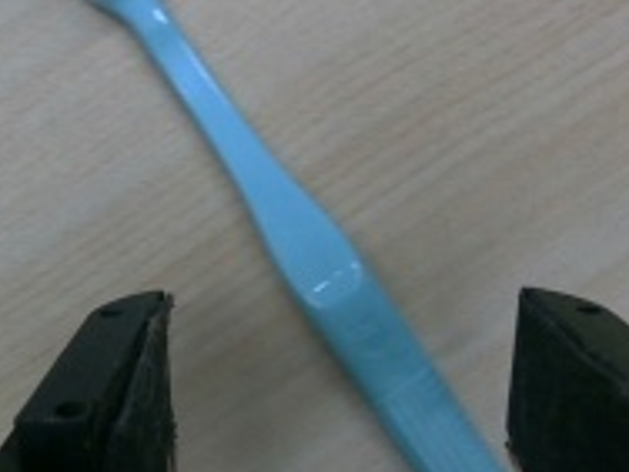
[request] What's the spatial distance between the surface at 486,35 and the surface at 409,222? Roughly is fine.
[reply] I get 3 centimeters.
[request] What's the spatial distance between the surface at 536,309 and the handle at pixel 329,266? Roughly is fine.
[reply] I get 4 centimeters.
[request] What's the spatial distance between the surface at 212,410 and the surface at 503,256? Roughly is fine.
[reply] I get 6 centimeters.
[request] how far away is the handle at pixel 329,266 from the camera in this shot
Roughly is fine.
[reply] The depth is 12 centimeters.
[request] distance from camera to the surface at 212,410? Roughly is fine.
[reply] The surface at 212,410 sits about 12 centimeters away.
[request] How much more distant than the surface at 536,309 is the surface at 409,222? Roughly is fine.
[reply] I'd say 3 centimeters.
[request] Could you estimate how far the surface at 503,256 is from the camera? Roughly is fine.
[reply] It's roughly 13 centimeters from the lens.
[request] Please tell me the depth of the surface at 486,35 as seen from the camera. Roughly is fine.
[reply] 13 centimeters, roughly.
